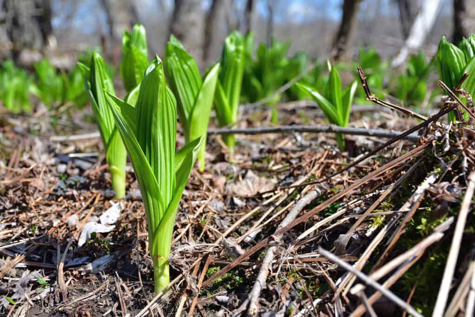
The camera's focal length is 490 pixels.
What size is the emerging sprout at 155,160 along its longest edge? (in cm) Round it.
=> Looks like 20 centimeters.
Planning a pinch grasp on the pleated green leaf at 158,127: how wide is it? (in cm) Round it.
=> Something like 3 centimeters.
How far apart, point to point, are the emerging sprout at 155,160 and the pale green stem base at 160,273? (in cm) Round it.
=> Straight line: 11 centimeters.
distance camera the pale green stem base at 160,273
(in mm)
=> Looks like 462 millimeters.
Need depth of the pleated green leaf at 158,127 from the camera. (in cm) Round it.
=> It's 43 centimeters away.
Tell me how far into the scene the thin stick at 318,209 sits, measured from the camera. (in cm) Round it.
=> Depth: 47 centimeters.
